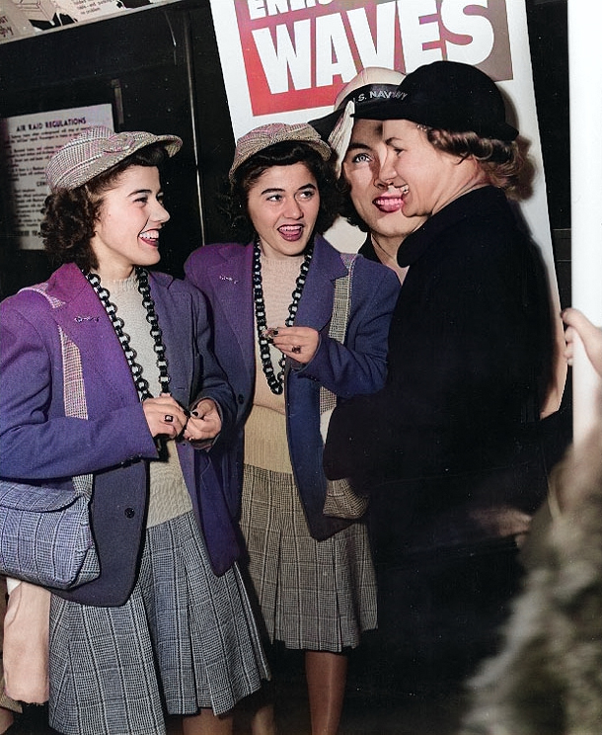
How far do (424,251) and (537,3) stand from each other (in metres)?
0.62

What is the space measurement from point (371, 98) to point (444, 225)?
359 millimetres

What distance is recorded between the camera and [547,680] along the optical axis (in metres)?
2.34

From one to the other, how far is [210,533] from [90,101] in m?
1.18

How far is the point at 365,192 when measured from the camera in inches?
89.0

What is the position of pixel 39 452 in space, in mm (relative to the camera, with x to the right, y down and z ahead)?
(-652, 213, 2252)

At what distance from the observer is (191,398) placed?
91.3 inches

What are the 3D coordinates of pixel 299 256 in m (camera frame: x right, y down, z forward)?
(0.00, -0.28, 2.31)

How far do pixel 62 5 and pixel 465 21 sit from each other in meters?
1.06

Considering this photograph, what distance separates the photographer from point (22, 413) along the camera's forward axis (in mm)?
2223

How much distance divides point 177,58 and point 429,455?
120 centimetres

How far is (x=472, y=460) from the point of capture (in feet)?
7.41

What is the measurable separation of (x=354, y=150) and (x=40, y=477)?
1.14 m

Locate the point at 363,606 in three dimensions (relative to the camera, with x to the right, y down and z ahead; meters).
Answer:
(0.17, 0.63, 2.38)

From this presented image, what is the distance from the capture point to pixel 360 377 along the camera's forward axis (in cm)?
228

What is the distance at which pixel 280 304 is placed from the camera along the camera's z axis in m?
2.30

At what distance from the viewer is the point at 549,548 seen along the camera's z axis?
2.28m

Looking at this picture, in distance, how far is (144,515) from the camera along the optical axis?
2.29 m
